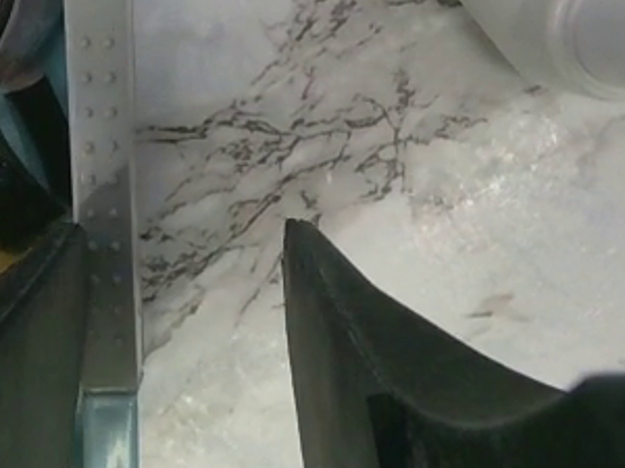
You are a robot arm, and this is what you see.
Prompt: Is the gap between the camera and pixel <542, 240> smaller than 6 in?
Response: No

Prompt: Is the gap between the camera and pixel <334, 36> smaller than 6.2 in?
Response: No

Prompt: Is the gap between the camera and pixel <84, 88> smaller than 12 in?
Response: Yes

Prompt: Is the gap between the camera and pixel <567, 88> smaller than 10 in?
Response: Yes

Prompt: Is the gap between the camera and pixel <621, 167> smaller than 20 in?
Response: Yes

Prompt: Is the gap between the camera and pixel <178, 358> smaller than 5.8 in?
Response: No

